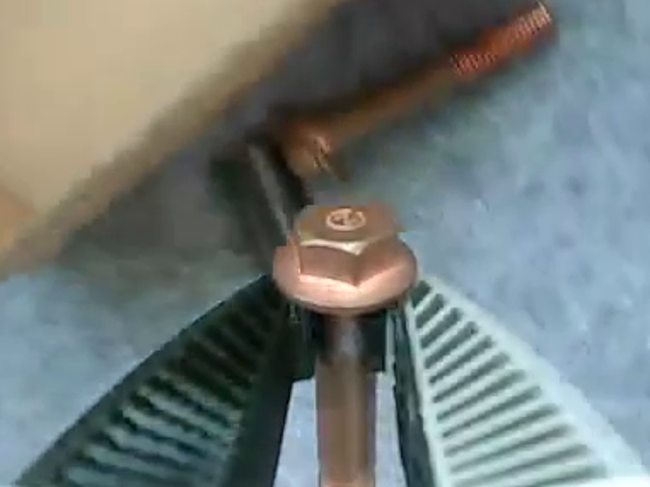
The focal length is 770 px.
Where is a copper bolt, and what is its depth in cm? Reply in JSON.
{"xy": [309, 142], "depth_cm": 18.3}
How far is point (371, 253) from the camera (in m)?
0.109
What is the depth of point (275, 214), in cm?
18.7
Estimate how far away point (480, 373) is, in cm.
9.8
